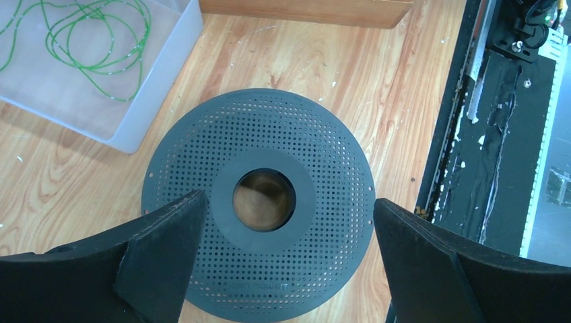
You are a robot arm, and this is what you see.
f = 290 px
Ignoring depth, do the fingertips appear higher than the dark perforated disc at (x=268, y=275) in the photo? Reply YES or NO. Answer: YES
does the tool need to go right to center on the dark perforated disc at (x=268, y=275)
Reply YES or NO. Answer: NO
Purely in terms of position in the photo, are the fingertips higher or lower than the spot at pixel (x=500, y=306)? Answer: higher
